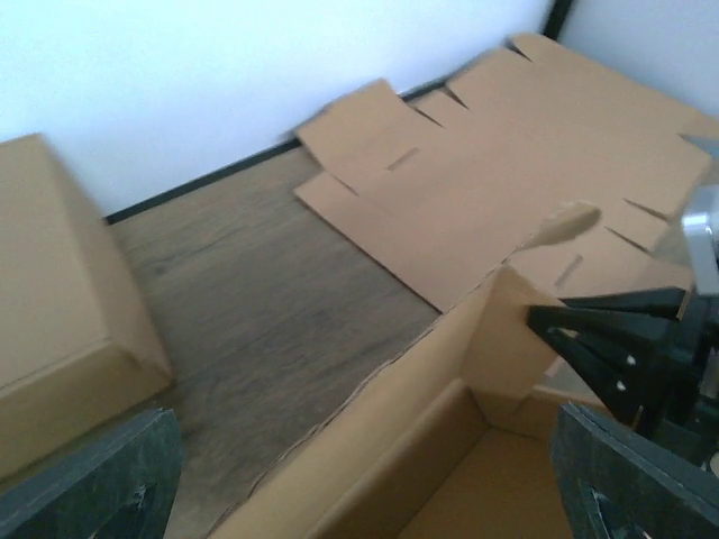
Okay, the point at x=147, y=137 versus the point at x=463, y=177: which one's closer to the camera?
Comparing the point at x=147, y=137 with the point at x=463, y=177, the nearer to the camera is the point at x=147, y=137.
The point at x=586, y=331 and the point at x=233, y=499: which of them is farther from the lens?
Of the point at x=586, y=331 and the point at x=233, y=499, the one sitting further away is the point at x=233, y=499.
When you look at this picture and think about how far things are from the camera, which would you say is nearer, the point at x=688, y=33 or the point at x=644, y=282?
In this photo, of the point at x=688, y=33 and the point at x=644, y=282, the one closer to the camera is the point at x=644, y=282.
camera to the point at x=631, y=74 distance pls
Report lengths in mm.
The point at x=631, y=74 is at a depth of 724 millimeters.
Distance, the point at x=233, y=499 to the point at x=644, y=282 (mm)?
The straight-line distance between the point at x=233, y=499 and the point at x=644, y=282 is 493 millimeters.
